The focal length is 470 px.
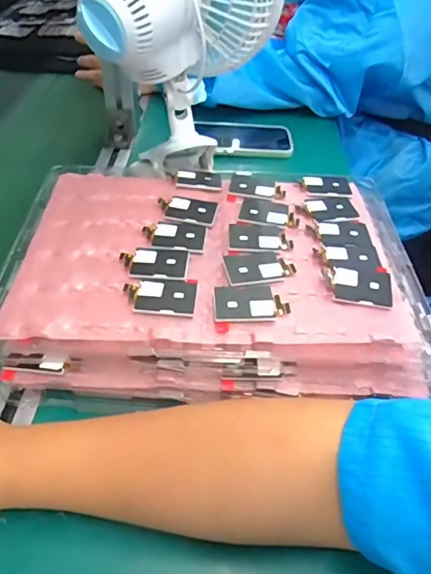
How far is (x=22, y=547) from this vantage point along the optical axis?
0.29 meters

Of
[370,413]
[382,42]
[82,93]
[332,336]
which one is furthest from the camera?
[82,93]

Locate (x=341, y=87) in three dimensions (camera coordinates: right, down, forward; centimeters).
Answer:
(19.1, -30.1, 72.2)

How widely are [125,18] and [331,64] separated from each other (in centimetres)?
38.8

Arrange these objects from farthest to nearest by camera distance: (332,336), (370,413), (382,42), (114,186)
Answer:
(382,42), (114,186), (332,336), (370,413)

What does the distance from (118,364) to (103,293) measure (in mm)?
59

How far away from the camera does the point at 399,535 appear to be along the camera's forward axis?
0.24 metres

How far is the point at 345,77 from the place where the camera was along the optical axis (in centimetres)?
70.7

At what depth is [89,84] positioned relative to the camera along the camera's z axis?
768 mm

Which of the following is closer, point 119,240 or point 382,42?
point 119,240

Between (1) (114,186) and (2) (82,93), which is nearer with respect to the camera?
(1) (114,186)

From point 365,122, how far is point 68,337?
0.75 m

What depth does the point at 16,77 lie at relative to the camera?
2.650 ft

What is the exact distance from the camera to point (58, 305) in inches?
14.53

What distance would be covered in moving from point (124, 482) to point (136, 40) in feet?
1.19

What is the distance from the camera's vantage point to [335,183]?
1.656 feet

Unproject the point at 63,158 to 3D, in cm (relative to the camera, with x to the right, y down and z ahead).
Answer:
(-20.9, -17.7, 65.2)

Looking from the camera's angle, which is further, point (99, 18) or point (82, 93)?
point (82, 93)

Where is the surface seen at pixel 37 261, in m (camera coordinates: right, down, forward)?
(-0.153, -0.022, 0.407)

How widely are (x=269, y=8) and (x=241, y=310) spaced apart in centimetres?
29.4

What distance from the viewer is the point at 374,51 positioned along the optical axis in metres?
0.68

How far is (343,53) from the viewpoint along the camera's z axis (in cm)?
68.5

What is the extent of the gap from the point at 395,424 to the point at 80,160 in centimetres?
54.4
